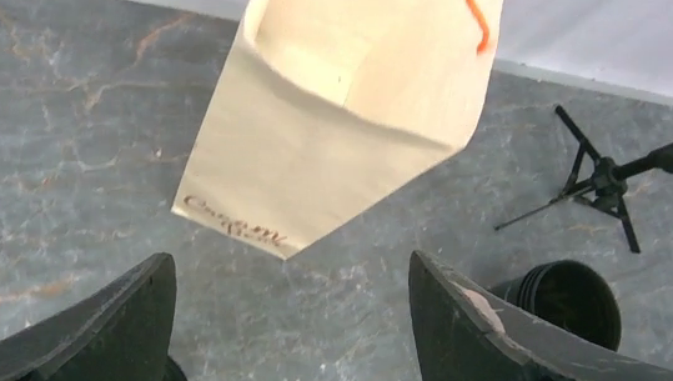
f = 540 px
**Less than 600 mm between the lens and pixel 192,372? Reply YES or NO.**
YES.

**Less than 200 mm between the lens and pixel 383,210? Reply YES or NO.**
NO.

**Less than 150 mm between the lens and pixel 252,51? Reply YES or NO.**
NO.

